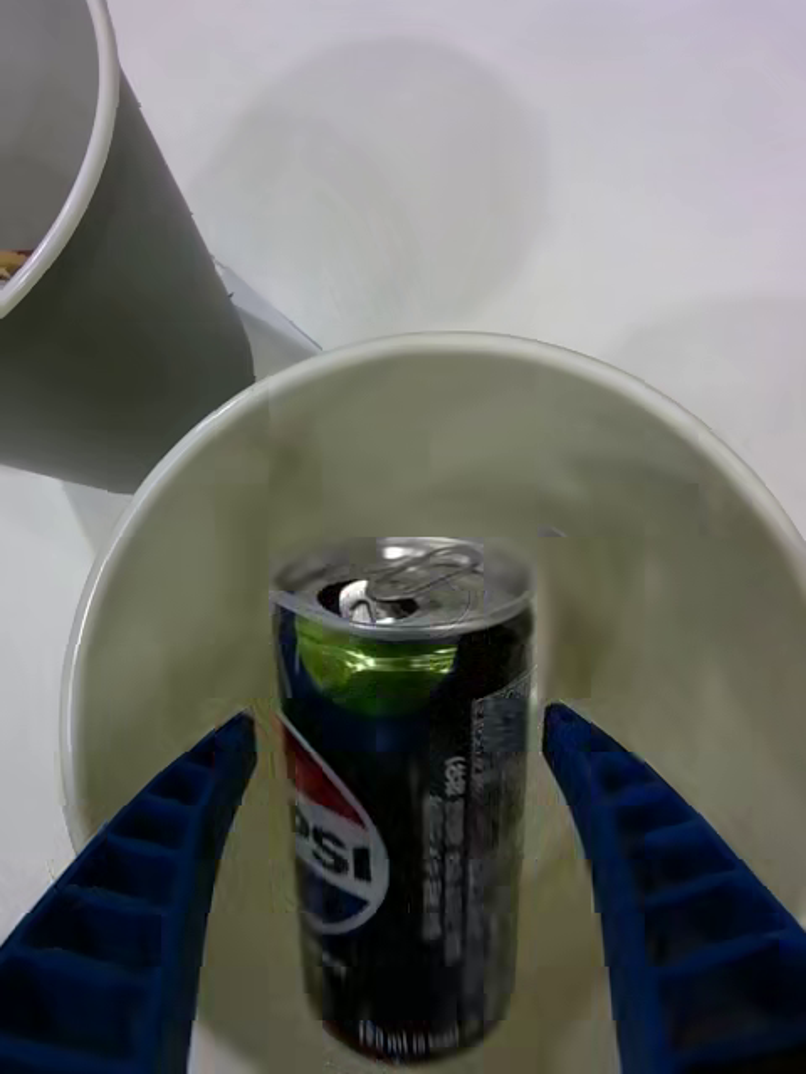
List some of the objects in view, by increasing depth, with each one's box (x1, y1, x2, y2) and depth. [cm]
1. white bucket: [62, 334, 806, 1074], 24.4 cm
2. white bucket: [0, 0, 254, 492], 27.1 cm

